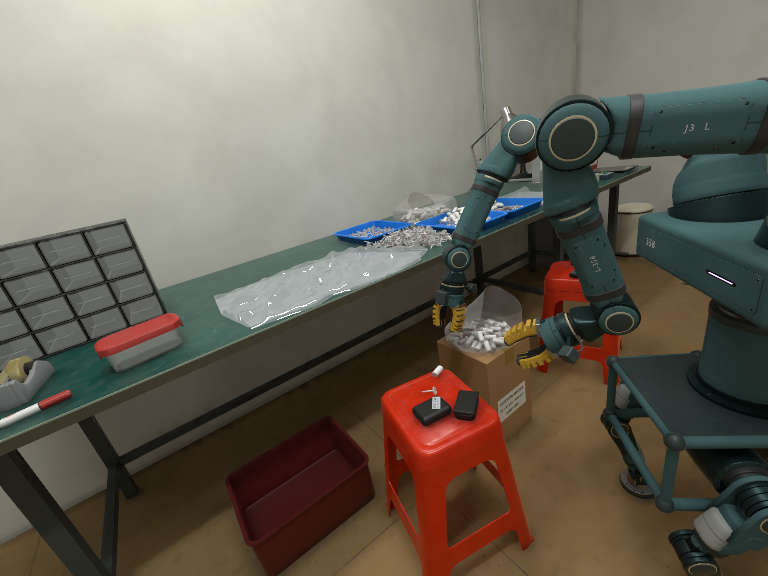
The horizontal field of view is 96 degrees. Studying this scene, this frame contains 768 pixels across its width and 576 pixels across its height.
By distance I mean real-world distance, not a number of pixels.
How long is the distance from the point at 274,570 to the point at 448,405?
73.4cm

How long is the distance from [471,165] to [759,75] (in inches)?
67.55

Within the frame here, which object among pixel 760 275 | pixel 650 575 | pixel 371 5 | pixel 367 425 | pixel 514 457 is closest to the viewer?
pixel 760 275

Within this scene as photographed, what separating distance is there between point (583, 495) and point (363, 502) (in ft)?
2.31

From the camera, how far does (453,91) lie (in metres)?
2.12

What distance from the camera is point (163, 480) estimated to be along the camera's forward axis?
1.46 m

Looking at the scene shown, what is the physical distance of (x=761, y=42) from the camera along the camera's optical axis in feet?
6.60

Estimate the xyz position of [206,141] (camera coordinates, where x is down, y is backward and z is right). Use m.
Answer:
(-0.603, -1.432, -0.731)

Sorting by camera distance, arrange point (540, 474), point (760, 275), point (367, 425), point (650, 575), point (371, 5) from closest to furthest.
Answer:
point (760, 275) → point (650, 575) → point (540, 474) → point (367, 425) → point (371, 5)

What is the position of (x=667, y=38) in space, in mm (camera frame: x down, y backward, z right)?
(-1662, -2316, 1889)

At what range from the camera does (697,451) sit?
0.71 metres

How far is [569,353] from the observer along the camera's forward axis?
615mm

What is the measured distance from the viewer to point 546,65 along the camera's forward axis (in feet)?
8.46

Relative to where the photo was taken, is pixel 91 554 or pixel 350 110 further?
pixel 350 110

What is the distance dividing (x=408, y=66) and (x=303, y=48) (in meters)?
0.61

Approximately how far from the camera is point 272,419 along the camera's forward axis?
169.0 centimetres

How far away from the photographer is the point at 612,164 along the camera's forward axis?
2830mm

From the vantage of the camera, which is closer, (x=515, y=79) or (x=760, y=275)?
(x=760, y=275)

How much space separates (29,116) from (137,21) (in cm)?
49.0

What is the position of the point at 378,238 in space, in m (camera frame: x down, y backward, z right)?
(-0.203, -1.428, -0.023)

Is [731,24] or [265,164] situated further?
[731,24]

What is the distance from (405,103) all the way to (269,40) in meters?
0.76

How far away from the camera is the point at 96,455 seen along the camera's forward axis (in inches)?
56.25
